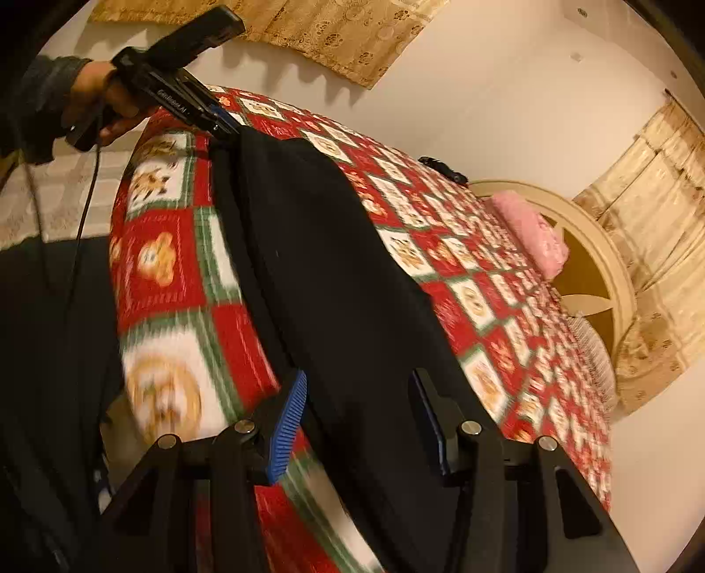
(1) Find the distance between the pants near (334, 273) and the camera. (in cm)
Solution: roughly 19.4 cm
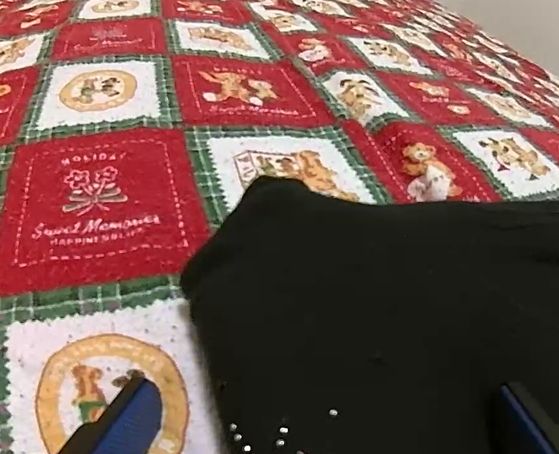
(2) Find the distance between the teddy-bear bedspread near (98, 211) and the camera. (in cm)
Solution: roughly 15.4 cm
